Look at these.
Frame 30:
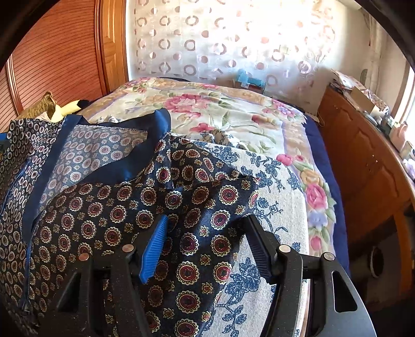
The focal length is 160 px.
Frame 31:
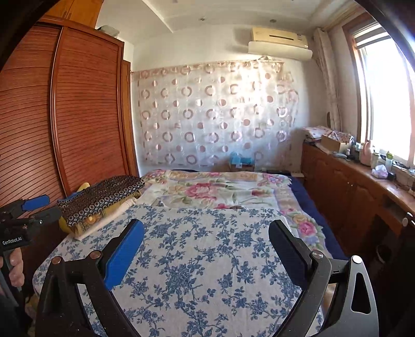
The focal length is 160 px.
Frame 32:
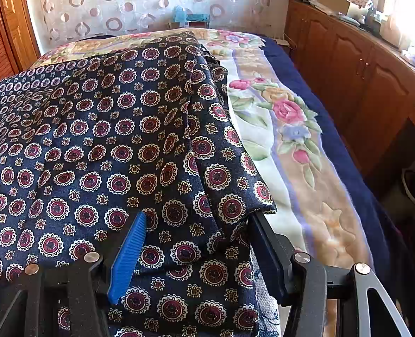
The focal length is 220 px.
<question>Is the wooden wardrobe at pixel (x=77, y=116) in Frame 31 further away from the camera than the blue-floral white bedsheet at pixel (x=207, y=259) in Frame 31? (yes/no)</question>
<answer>Yes.</answer>
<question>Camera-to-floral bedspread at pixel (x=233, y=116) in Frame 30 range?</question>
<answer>782 mm.</answer>
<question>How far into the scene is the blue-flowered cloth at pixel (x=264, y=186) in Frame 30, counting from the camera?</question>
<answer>172 mm.</answer>
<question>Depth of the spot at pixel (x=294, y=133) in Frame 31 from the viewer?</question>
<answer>1907 mm.</answer>
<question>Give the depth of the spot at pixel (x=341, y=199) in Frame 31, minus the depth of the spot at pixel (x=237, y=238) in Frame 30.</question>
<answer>994 mm.</answer>
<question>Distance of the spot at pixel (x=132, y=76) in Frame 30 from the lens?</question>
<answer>1703 mm.</answer>
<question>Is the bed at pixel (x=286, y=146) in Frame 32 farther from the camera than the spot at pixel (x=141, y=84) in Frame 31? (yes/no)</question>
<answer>No.</answer>
